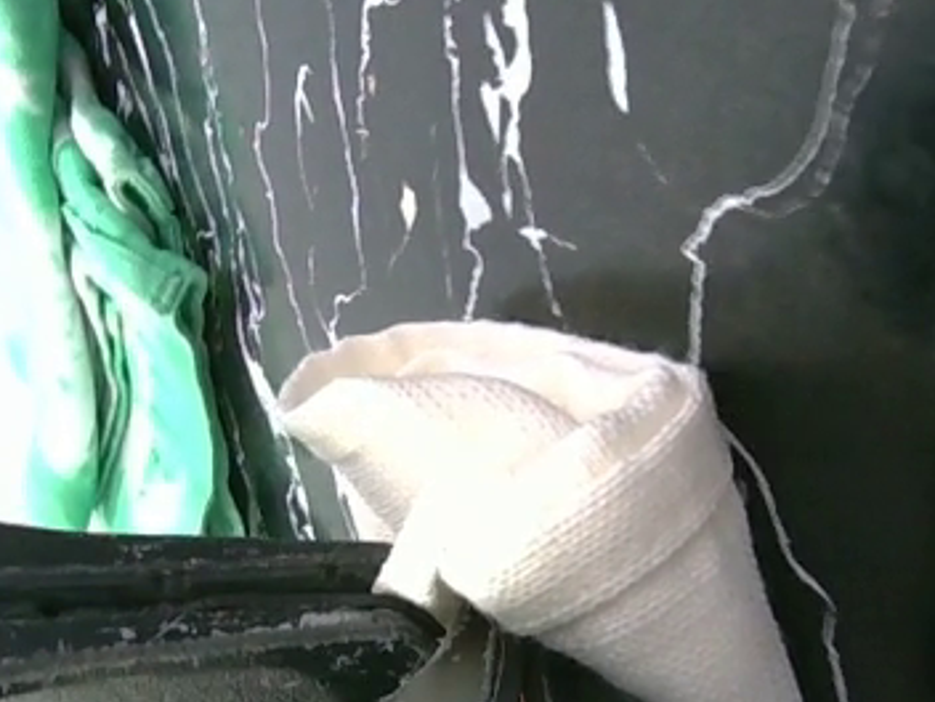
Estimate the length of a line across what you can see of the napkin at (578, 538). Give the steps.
Real size ≈ 3.2 cm
Edges: (523, 637), (676, 363)
Apparent size = √((676 - 523)² + (637 - 363)²) = 314 px
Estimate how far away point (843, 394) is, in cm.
9.3
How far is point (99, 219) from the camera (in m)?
0.28
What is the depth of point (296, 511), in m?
0.28
